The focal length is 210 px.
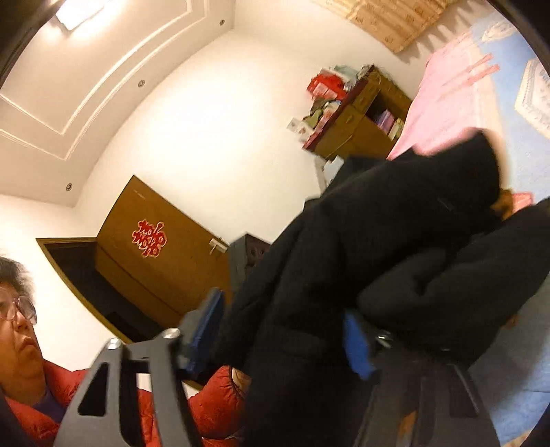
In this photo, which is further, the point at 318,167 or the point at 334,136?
the point at 318,167

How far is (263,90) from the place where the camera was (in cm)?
180.2

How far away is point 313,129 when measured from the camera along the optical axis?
1.670 meters

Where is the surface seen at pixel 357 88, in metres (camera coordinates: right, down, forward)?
(0.700, -1.302, 1.414)

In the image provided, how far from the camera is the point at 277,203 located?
6.162 feet

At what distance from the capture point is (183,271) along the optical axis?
1.701 metres

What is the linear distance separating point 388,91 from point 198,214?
7.067 feet

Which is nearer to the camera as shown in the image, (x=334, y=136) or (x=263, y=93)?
(x=334, y=136)

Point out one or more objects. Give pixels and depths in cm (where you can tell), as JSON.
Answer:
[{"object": "red jacket", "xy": [62, 380]}, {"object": "red paper emblem", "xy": [150, 238], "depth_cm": 164.4}, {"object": "brown wooden cabinet", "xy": [361, 120], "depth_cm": 140.9}]

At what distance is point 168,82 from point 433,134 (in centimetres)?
254.7

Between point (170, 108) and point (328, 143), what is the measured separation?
1640 millimetres

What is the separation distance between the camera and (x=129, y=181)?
1.595 meters

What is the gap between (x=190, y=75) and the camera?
169.4 centimetres

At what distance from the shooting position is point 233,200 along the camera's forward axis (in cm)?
182.5

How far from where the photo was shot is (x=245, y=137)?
1.805 metres

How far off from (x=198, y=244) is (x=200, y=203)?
374 mm

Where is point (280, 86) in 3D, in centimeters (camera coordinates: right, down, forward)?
(3.5, -159.3, 181.9)
